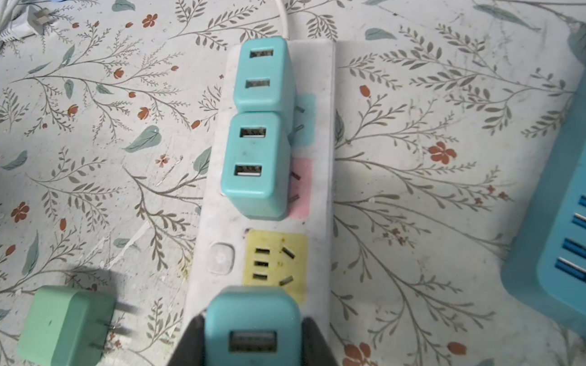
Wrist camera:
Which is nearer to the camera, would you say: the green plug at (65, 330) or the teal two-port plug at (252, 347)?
teal two-port plug

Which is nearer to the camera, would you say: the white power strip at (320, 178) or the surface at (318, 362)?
surface at (318, 362)

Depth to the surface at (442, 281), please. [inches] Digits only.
7.3

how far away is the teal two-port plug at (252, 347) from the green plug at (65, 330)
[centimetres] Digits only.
16.3

